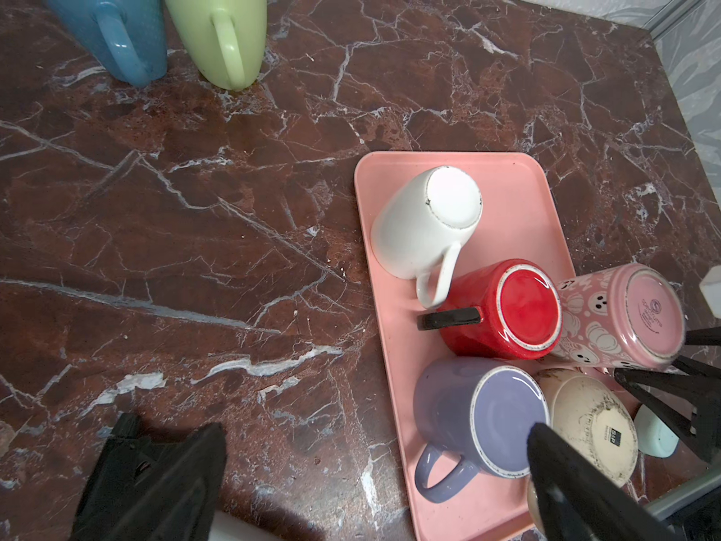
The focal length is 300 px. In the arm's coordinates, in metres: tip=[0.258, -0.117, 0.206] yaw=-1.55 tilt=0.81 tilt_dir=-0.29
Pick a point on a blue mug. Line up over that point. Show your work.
Blue mug: at (118, 29)
Going straight down, the gripper lands at: (309, 394)
Error right in the picture ≈ -0.155 m
Error up in the picture ≈ 0.232 m
Picture right, in the arm's axes = (cos(yaw), sin(yaw)) = (cos(-1.55), sin(-1.55)) = (0.021, -1.000)
Picture up, in the arm's axes = (-sin(yaw), cos(yaw)) = (1.000, 0.021)
Move = error right · picture right + error up · picture up = -0.155 · (0.021, -1.000) + 0.232 · (1.000, 0.021) = (0.229, 0.160) m
Target = tip + move = (0.258, -0.117) + (0.229, 0.160) = (0.487, 0.043) m
Length of the move = √(0.229² + 0.160²) = 0.279 m
Lined up before moving (within 0.02 m)? 0.279 ≥ 0.02, so no
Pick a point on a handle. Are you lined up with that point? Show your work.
Handle: at (454, 481)
Going straight down, the gripper lands at: (309, 394)
Error right in the picture ≈ 0.104 m
Error up in the picture ≈ -0.054 m
Picture right, in the arm's axes = (cos(yaw), sin(yaw)) = (cos(-1.55), sin(-1.55)) = (0.021, -1.000)
Picture up, in the arm's axes = (-sin(yaw), cos(yaw)) = (1.000, 0.021)
Move = error right · picture right + error up · picture up = 0.104 · (0.021, -1.000) + (-0.054) · (1.000, 0.021) = (-0.052, -0.105) m
Target = tip + move = (0.258, -0.117) + (-0.052, -0.105) = (0.206, -0.222) m
Length of the move = √((-0.052)² + (-0.105)²) = 0.117 m
Lined up (within 0.02 m)? 0.117 ≥ 0.02, so no
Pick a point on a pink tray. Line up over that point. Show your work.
Pink tray: at (485, 513)
Going straight down, the gripper lands at: (309, 394)
Error right in the picture ≈ 0.174 m
Error up in the picture ≈ -0.106 m
Picture right, in the arm's axes = (cos(yaw), sin(yaw)) = (cos(-1.55), sin(-1.55)) = (0.021, -1.000)
Picture up, in the arm's axes = (-sin(yaw), cos(yaw)) = (1.000, 0.021)
Move = error right · picture right + error up · picture up = 0.174 · (0.021, -1.000) + (-0.106) · (1.000, 0.021) = (-0.102, -0.176) m
Target = tip + move = (0.258, -0.117) + (-0.102, -0.176) = (0.156, -0.293) m
Length of the move = √((-0.102)² + (-0.176)²) = 0.203 m
Lined up before moving (within 0.02 m)? 0.203 ≥ 0.02, so no
